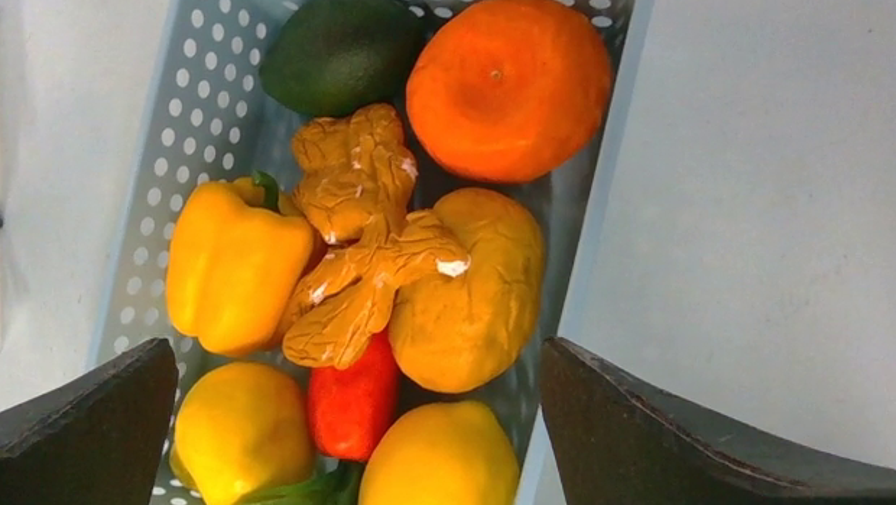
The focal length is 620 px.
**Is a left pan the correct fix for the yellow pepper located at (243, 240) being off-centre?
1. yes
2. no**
1.

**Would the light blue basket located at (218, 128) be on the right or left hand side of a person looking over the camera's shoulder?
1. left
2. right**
1.

